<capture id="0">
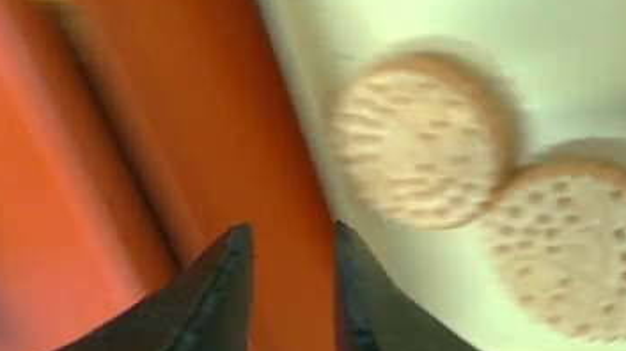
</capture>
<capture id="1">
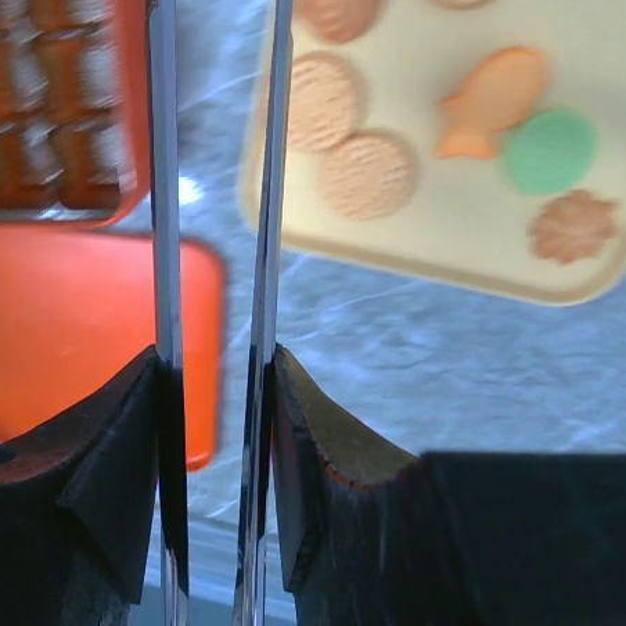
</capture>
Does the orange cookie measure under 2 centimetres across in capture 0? No
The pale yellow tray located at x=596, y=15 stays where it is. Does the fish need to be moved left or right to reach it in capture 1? right
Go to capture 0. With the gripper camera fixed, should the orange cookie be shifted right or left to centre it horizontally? left
